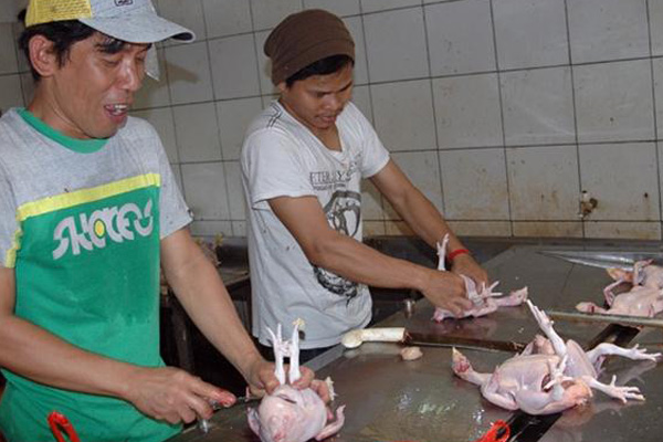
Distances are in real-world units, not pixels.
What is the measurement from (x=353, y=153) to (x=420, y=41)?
0.83 metres

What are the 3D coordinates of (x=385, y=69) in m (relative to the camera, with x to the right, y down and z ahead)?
(0.22, -0.62, 3.15)

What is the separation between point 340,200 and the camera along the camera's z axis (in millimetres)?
2352

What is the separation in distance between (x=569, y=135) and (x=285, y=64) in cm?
120

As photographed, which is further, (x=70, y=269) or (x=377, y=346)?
(x=377, y=346)

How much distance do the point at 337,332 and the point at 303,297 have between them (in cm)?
14

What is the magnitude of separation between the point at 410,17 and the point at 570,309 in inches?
58.1

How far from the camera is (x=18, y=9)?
395 centimetres

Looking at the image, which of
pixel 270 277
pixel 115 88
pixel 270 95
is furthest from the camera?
pixel 270 95

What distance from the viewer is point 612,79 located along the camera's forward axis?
107 inches

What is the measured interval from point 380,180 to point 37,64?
1.36 metres

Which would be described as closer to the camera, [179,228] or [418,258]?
[179,228]

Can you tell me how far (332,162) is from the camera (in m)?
2.32

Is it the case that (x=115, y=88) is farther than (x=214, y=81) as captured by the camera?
No

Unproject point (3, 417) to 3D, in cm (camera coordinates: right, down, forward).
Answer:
(-74, 44, 174)

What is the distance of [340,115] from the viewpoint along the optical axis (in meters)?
2.47

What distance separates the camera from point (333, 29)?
216 centimetres

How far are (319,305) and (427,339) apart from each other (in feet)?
1.43

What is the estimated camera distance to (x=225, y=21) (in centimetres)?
353

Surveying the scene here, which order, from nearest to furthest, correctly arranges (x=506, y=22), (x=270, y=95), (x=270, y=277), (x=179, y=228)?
(x=179, y=228)
(x=270, y=277)
(x=506, y=22)
(x=270, y=95)

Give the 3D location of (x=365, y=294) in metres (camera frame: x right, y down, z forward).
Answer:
(0.11, 0.23, 2.42)

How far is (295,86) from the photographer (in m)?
2.22

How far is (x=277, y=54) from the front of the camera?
7.30ft
